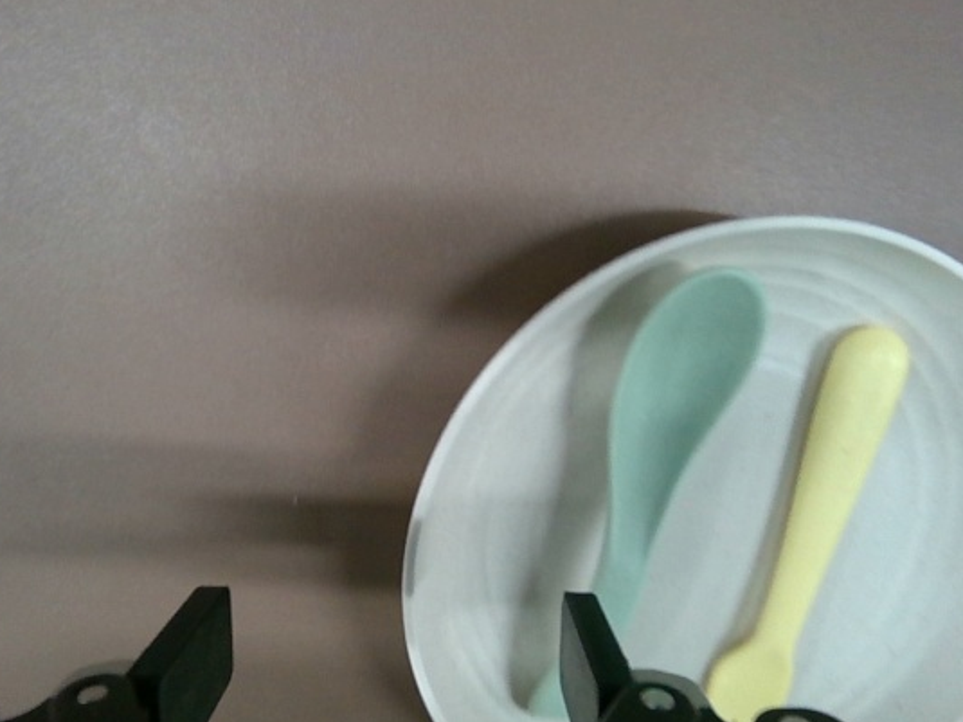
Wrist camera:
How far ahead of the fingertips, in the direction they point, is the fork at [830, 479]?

4.9 cm

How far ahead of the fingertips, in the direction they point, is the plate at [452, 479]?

3.5 cm

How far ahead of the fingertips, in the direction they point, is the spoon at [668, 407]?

3.2 cm

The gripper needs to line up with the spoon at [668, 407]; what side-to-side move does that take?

right 7.3 cm

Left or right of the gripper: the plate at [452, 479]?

right

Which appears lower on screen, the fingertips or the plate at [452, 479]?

the fingertips

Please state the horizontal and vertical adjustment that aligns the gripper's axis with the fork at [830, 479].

right 12.9 cm, then up 2.7 cm

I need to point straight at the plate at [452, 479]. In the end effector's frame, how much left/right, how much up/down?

right 1.4 cm, then up 3.1 cm

